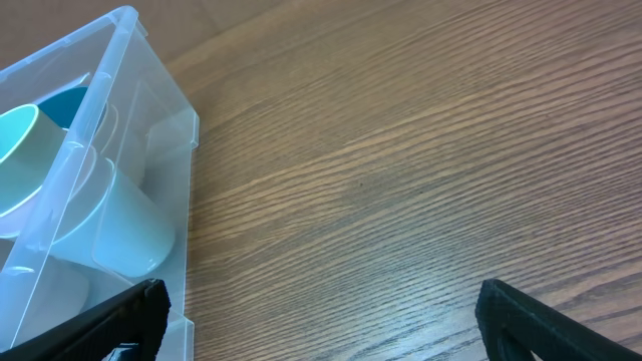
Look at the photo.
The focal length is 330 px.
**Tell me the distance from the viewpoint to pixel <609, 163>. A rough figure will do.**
Around 20 cm.

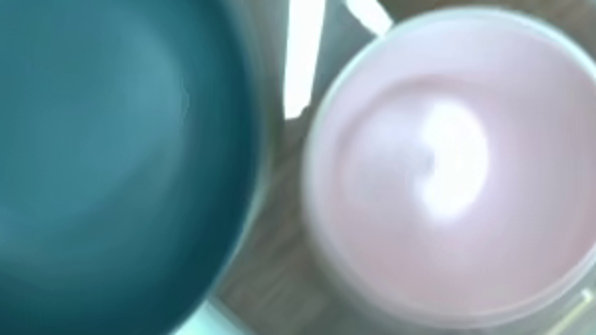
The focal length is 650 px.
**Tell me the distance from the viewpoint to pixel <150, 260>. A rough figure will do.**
Around 24 cm.

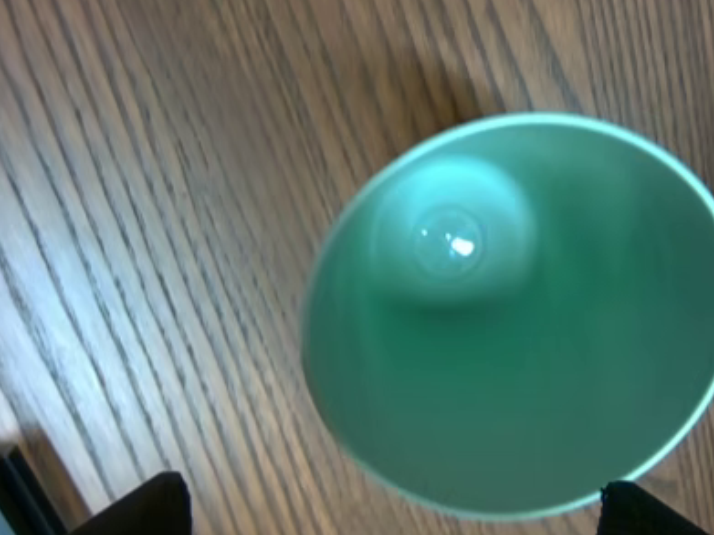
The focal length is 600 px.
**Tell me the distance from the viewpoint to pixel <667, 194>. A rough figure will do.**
Around 10 cm.

